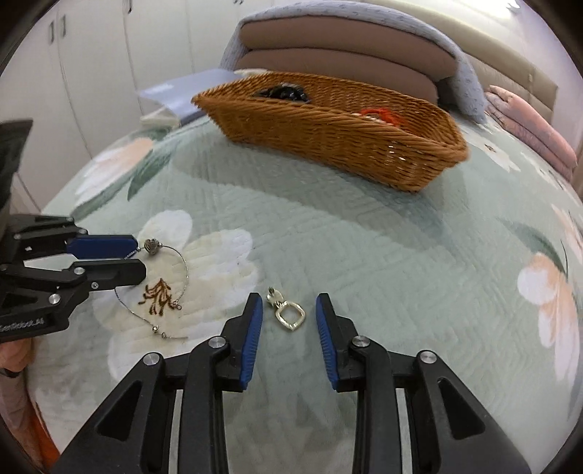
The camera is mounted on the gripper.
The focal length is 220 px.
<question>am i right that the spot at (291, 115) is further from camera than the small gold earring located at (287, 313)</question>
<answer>yes</answer>
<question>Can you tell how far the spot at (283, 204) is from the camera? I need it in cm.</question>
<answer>17.4</answer>
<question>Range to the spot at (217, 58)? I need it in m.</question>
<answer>1.049</answer>
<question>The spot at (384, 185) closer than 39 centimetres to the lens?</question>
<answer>yes</answer>
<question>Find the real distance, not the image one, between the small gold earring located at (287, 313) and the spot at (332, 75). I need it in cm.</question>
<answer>62.0</answer>
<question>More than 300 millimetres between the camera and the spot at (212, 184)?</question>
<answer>no</answer>
